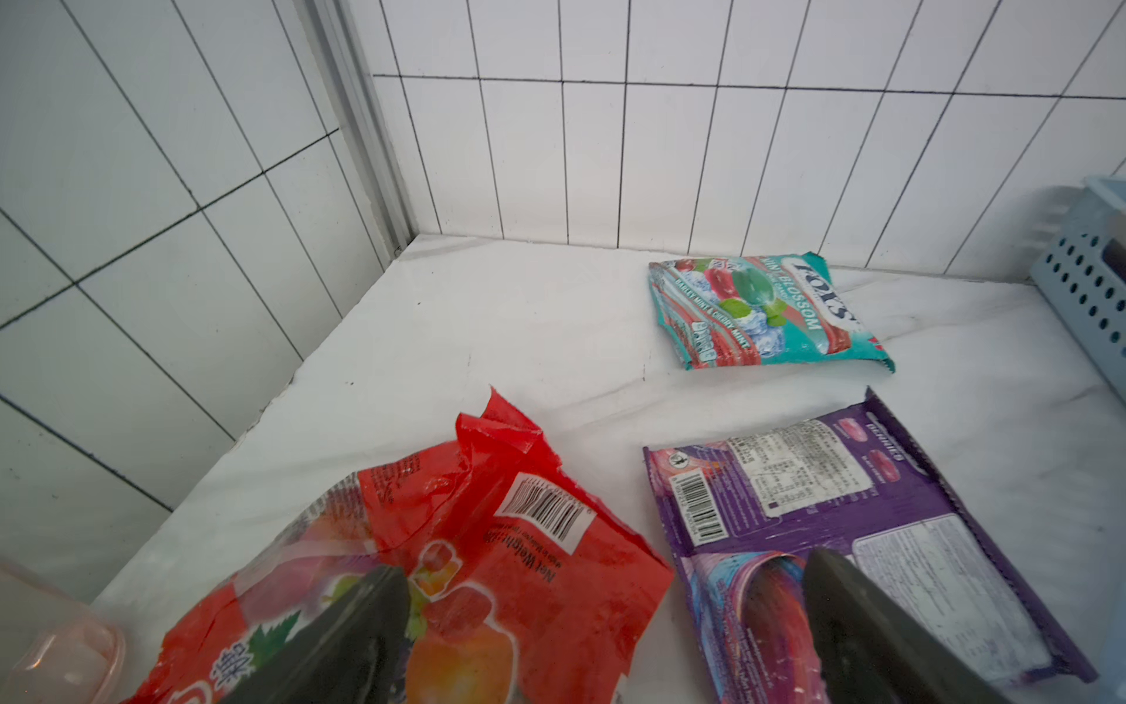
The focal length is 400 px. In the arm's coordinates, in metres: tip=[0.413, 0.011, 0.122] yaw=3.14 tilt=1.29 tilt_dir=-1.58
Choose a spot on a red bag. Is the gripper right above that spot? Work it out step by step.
Red bag: at (537, 585)
Spot straight below the gripper: (581, 643)
Gap right in the picture ≈ -0.016 m
Gap up in the picture ≈ 0.018 m
Picture right, in the arm's axes = (cos(yaw), sin(yaw)) = (cos(3.14), sin(3.14)) = (-1.000, 0.002)
Picture up, in the arm's axes = (-sin(yaw), cos(yaw)) = (-0.002, -1.000)
Move = gap right · picture right + gap up · picture up = -0.016 · (-1.000, 0.002) + 0.018 · (-0.002, -1.000) = (0.016, -0.018) m
New position = tip + move = (0.413, 0.011) + (0.016, -0.018) = (0.429, -0.007) m
Length of the move = √(0.016² + (-0.018)²) = 0.024 m
Lined up (within 0.02 m)? 0.024 ≥ 0.02, so no
